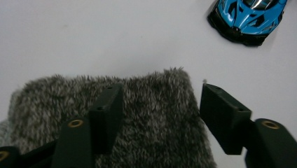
### For my depth test, please say which of pixel (238, 151) and the grey furry cloth near (154, 115) is the farther object.
The grey furry cloth near (154, 115)

### Estimate the camera's range to pixel (122, 93). Round it.
Around 10 cm

### Say which is nearer to the lens: pixel (50, 125) or pixel (10, 14).
Pixel (50, 125)

### In the actual world, pixel (10, 14) is how far from the grey furry cloth near (154, 115)? Round it.
Around 19 cm

### Give the depth of pixel (236, 39) relative to the camera. Round it.
Around 17 cm

